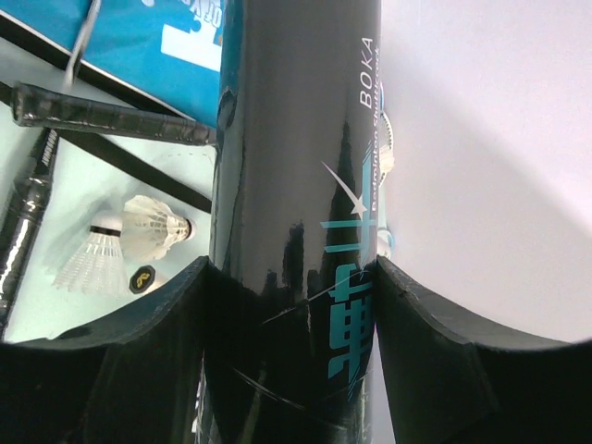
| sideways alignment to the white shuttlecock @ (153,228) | Left: 14.5 cm. |
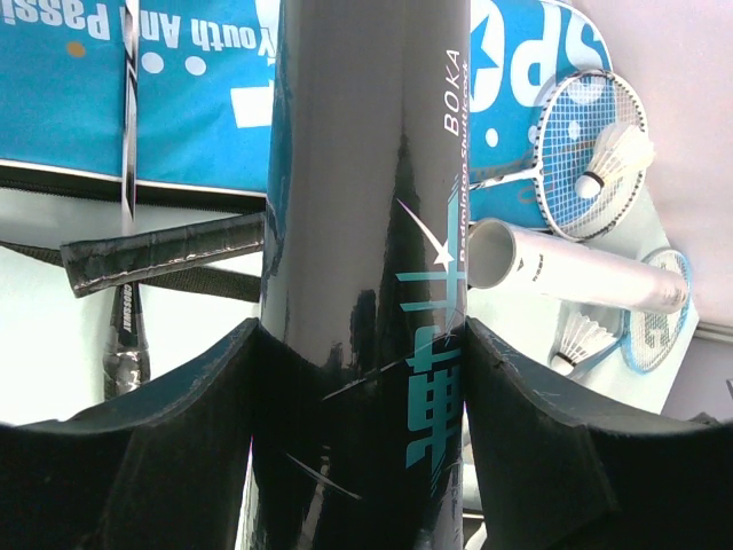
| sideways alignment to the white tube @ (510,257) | Right: 12.5 cm. |
